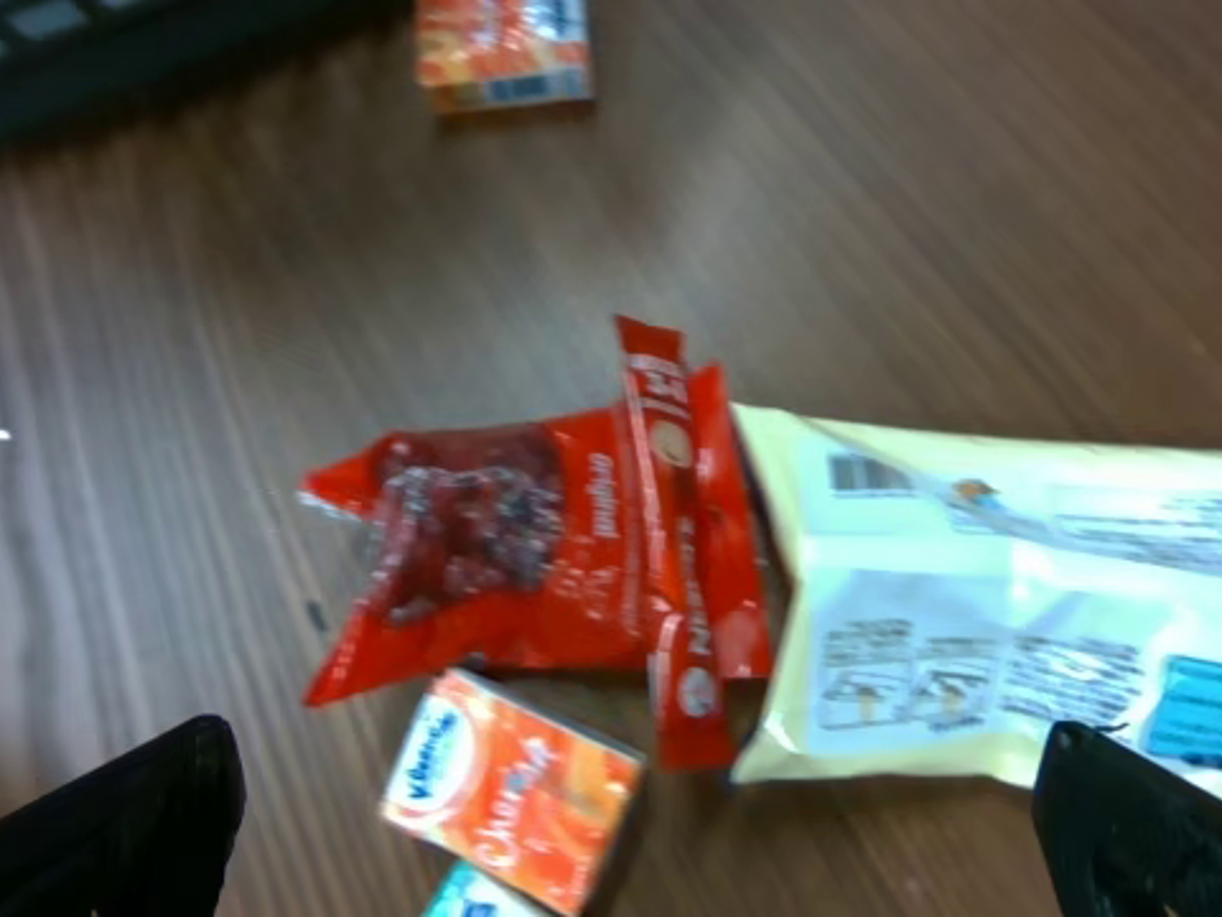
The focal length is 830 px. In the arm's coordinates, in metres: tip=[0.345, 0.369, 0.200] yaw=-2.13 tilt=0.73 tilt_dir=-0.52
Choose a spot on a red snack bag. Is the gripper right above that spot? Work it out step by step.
Red snack bag: pixel (688, 709)
Spot straight below the gripper: (657, 734)
Offset right in the image ≈ 0.010 m
Offset up in the image ≈ 0.007 m
Image right, in the arm's axes = (cos(yaw), sin(yaw)) = (cos(-2.13), sin(-2.13)) = (-0.531, -0.848)
Image up, in the arm's axes = (-sin(yaw), cos(yaw)) = (0.848, -0.531)
Move = offset right × image right + offset up × image up = 0.010 × (-0.531, -0.848) + 0.007 × (0.848, -0.531) = (0.001, -0.012) m
New position = tip + move = (0.345, 0.369) + (0.001, -0.012) = (0.346, 0.357) m
Length of the move = √(0.001² + (-0.012)²) = 0.012 m
Lined up (within 0.02 m)? 0.012 < 0.02, so yes
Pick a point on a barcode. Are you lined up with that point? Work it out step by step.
Barcode: pixel (859, 475)
Spot straight below the gripper: (657, 734)
Offset right in the image ≈ 0.065 m
Offset up in the image ≈ 0.082 m
Image right, in the arm's axes = (cos(yaw), sin(yaw)) = (cos(-2.13), sin(-2.13)) = (-0.531, -0.848)
Image up, in the arm's axes = (-sin(yaw), cos(yaw)) = (0.848, -0.531)
Move = offset right × image right + offset up × image up = 0.065 × (-0.531, -0.848) + 0.082 × (0.848, -0.531) = (0.035, -0.099) m
New position = tip + move = (0.345, 0.369) + (0.035, -0.099) = (0.380, 0.270) m
Length of the move = √(0.035² + (-0.099)²) = 0.105 m
Lined up (within 0.02 m)? 0.105 ≥ 0.02, so no
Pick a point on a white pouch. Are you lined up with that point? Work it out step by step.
White pouch: pixel (1136, 589)
Spot straight below the gripper: (657, 734)
Offset right in the image ≈ 0.153 m
Offset up in the image ≈ 0.045 m
Image right, in the arm's axes = (cos(yaw), sin(yaw)) = (cos(-2.13), sin(-2.13)) = (-0.531, -0.848)
Image up, in the arm's axes = (-sin(yaw), cos(yaw)) = (0.848, -0.531)
Move = offset right × image right + offset up × image up = 0.153 × (-0.531, -0.848) + 0.045 × (0.848, -0.531) = (-0.043, -0.154) m
New position = tip + move = (0.345, 0.369) + (-0.043, -0.154) = (0.302, 0.215) m
Length of the move = √((-0.043)² + (-0.154)²) = 0.160 m
Lined up (within 0.02 m)? 0.160 ≥ 0.02, so no
